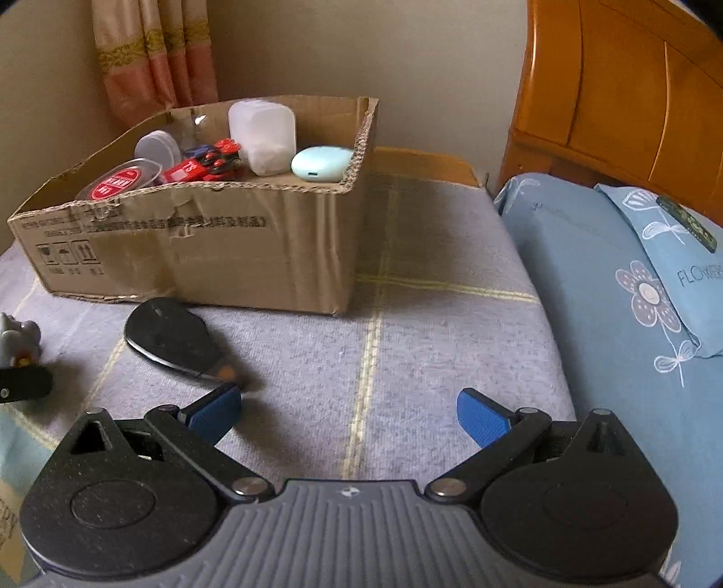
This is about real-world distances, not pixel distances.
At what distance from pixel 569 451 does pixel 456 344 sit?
118mm

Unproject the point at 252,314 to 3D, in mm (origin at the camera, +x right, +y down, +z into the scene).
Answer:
(-56, 2, 188)

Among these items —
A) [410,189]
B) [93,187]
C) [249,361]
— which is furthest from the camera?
[410,189]

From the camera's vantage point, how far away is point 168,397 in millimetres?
150

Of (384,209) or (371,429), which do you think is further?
(384,209)

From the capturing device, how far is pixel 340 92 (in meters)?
0.739

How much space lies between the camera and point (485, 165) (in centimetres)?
81.7

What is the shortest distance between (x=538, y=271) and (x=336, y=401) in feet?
1.366

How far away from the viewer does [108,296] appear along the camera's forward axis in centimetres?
18.8

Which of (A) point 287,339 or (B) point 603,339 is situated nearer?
(A) point 287,339

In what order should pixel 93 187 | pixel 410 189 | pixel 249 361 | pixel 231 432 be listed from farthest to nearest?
1. pixel 410 189
2. pixel 93 187
3. pixel 249 361
4. pixel 231 432

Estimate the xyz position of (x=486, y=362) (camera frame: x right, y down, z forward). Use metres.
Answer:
(0.073, 0.028, 0.169)

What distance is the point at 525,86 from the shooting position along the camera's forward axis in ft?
1.645

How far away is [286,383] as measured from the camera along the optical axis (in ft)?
0.523

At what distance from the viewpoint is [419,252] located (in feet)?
0.763

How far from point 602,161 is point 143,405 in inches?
33.45

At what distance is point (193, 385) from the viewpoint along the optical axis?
15.6cm

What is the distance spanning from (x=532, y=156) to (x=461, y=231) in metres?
0.515

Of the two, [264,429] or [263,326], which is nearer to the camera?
[264,429]

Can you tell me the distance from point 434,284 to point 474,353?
0.182 ft

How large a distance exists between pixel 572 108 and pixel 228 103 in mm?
639

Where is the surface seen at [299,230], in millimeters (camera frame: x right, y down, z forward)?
(-22, -35, 143)

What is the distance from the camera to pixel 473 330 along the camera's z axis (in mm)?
185
